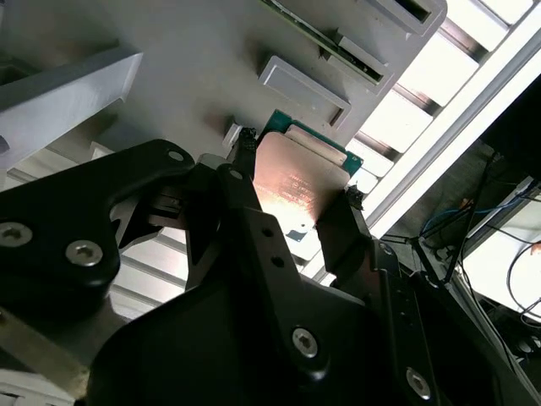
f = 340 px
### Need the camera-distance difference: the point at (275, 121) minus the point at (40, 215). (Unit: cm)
The point at (275, 121) sits 6.7cm further back.

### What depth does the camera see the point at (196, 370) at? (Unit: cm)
The depth is 5.7cm.

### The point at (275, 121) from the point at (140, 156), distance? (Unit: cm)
About 5.6cm.

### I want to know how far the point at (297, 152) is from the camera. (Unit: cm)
I'd say 13.8cm.

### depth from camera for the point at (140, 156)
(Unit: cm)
It's roughly 9.8cm from the lens.

